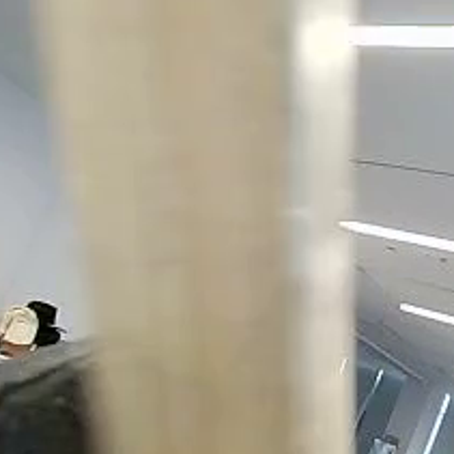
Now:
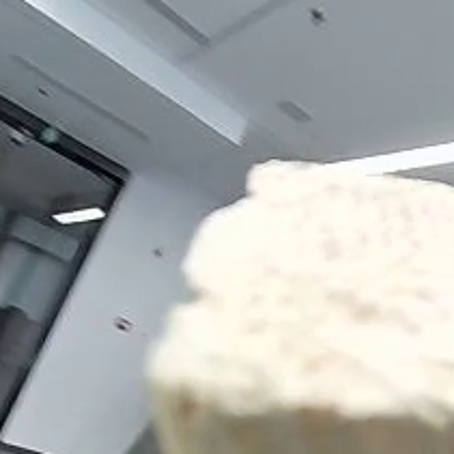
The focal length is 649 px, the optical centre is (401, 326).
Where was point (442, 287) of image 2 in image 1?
out of view
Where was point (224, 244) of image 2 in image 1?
moved
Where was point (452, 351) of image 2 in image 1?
out of view
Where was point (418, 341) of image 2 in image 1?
out of view
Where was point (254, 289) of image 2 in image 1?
out of view
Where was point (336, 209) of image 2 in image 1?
out of view
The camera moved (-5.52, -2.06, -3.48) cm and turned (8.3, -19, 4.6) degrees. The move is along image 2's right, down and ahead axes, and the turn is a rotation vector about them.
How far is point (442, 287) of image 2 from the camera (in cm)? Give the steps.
In image 1: out of view, so can't triangulate
Depth by eye ≈ 6.6 cm
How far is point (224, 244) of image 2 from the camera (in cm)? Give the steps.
In image 1: it moved, so can't triangulate
Depth by eye ≈ 6.9 cm
